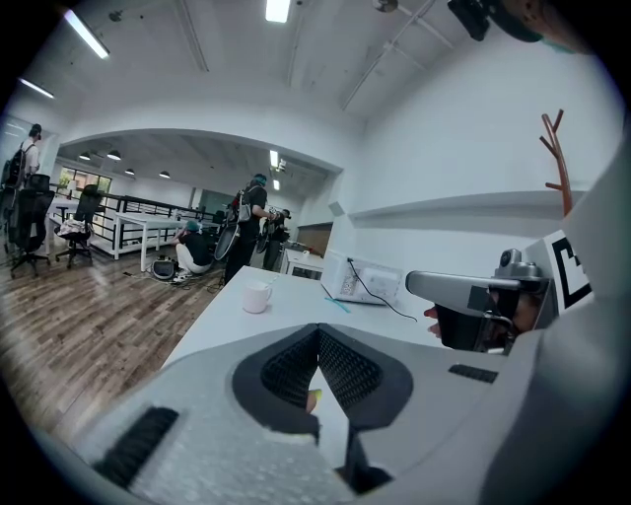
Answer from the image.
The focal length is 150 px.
Find a teal straw and give the pixel. (335, 304)
please estimate depth for the white cup 18.4 in
How far is the spot at pixel (197, 139) from the spot at pixel (388, 209)? 228.0 in
